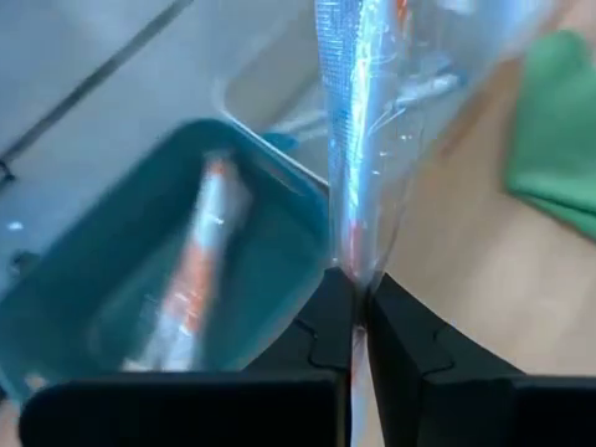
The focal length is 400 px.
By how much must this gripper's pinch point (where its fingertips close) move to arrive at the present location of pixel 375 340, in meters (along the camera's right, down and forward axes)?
(-0.001, 0.004, -0.028)

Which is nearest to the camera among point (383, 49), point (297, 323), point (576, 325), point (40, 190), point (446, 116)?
point (297, 323)

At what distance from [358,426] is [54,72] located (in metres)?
1.925

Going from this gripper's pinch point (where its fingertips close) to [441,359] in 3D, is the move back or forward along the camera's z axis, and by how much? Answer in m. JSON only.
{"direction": "back", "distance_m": 0.048}

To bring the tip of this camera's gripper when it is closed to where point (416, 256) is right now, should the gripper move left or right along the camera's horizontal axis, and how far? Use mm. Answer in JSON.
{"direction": "right", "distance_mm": 74}

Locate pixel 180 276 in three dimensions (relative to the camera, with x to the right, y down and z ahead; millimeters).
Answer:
(-80, 36, 281)

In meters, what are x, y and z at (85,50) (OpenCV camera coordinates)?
(-0.887, -0.723, 1.722)

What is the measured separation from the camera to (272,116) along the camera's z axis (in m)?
0.342

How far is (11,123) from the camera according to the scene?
1628 mm

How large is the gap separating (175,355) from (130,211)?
106 mm

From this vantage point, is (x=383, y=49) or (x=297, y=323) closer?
(x=297, y=323)

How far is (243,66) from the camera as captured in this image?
29.6 cm

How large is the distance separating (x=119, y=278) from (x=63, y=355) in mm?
64

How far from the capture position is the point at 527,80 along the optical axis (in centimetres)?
31.5

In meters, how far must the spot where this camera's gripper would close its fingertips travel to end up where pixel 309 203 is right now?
0.168

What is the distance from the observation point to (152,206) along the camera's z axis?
12.00 inches

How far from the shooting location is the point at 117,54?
1.679 meters

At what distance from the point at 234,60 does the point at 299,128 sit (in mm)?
1366

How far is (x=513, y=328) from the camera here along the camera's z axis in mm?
269

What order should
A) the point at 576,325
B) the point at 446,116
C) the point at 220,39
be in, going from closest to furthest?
the point at 576,325 → the point at 446,116 → the point at 220,39

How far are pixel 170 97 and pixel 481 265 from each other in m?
1.481

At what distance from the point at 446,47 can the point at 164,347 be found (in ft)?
1.079

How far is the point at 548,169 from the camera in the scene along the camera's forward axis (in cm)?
29.4

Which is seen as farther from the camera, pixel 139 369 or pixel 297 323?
pixel 139 369

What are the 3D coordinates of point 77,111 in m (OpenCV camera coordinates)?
(-0.848, -0.433, 1.592)

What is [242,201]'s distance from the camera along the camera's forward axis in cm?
30.9

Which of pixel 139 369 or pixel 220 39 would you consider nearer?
pixel 139 369
